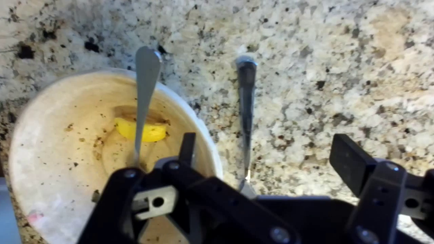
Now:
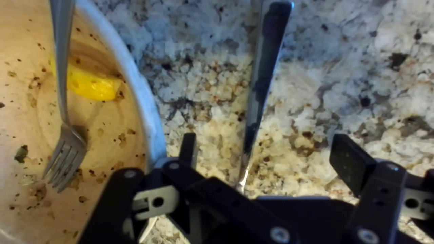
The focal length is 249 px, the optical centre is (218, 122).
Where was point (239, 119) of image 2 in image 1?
[237, 136]
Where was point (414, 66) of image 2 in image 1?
[330, 86]
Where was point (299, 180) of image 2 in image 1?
[282, 166]
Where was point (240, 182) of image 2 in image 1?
[246, 177]
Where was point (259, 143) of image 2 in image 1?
[253, 149]
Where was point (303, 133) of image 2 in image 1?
[278, 137]
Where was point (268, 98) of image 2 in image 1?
[252, 119]
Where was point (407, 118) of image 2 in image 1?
[334, 115]
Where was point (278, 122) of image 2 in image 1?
[262, 133]
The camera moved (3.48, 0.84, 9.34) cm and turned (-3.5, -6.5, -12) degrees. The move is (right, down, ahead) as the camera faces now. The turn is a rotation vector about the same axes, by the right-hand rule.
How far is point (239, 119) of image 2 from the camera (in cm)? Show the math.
Match in image 1: (237, 136)
Lens distortion: small
Corrected for the turn = (237, 136) rotated by (3.5, 6.5, 12) degrees = (264, 128)
Shift in x = 264 − 239 = 25 px
Pixels from centre = 264 − 218 = 46 px
Depth = (focal length × move right − pixels from centre × move ahead) ÷ shift = (249 × 3.48 − 46 × 9.34) ÷ 25 = (866.52 − 429.64) ÷ 25 = 436.88 ÷ 25 = 17.5 cm
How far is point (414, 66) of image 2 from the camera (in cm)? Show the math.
Match in image 1: (330, 86)
Lens distortion: small
Corrected for the turn = (330, 86) rotated by (3.5, 6.5, 12) degrees = (374, 97)
Shift in x = 374 − 414 = -40 px
Pixels from centre = 374 − 218 = 156 px
Depth = (focal length × move right − pixels from centre × move ahead) ÷ shift = (249 × 3.48 − 156 × 9.34) ÷ (-40) = (866.52 − 1457.04) ÷ (-40) = -590.52 ÷ (-40) = 14.8 cm
